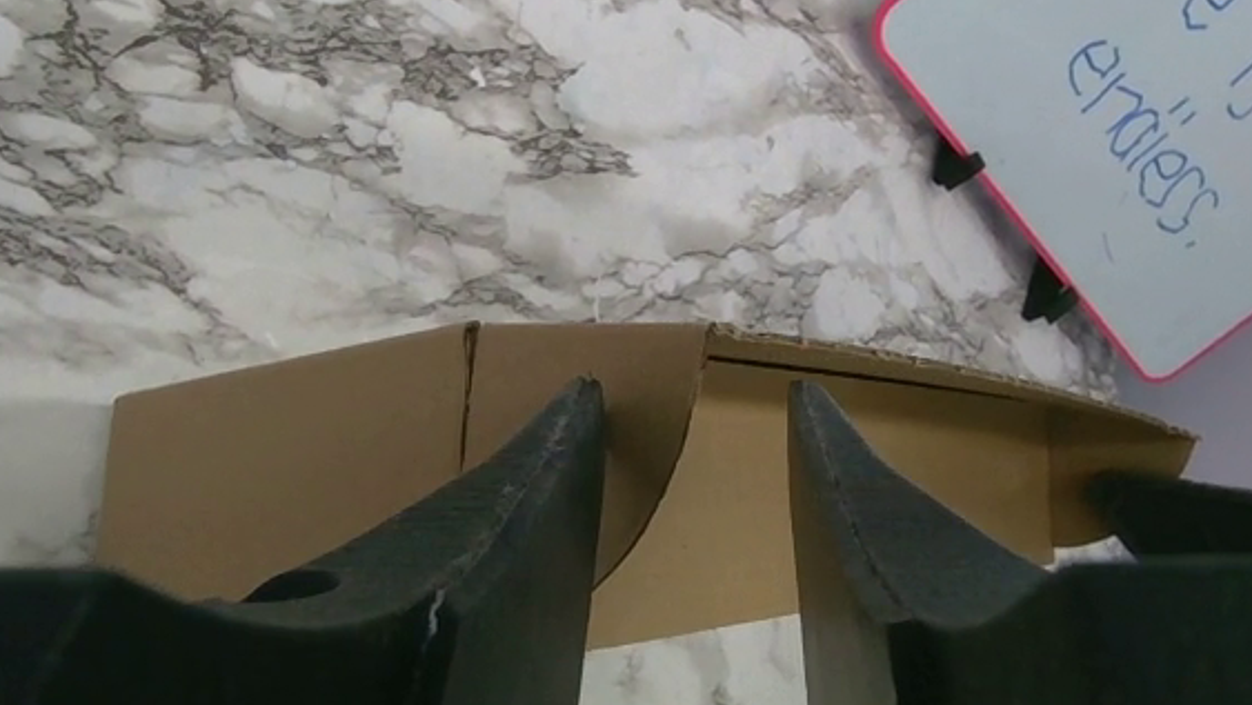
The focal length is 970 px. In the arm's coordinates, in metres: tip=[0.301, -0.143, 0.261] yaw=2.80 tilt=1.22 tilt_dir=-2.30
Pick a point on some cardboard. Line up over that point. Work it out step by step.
Cardboard: pixel (312, 468)
Going straight down, the gripper lands at: (675, 401)
Error right in the image: about -0.011 m
Error up in the image: about -0.011 m
Image right, in the arm's axes = (cos(yaw), sin(yaw)) = (cos(2.80), sin(2.80)) = (-0.942, 0.335)
Image up, in the arm's axes = (-sin(yaw), cos(yaw)) = (-0.335, -0.942)
Move = error right * image right + error up * image up = -0.011 * (-0.942, 0.335) + (-0.011) * (-0.335, -0.942) = (0.014, 0.007) m
Target = tip + move = (0.301, -0.143) + (0.014, 0.007) = (0.315, -0.136) m
Distance to move = sqrt(0.014^2 + 0.007^2) = 0.016 m
Lined up before moving (within 0.02 m)? 0.016 < 0.02, so yes
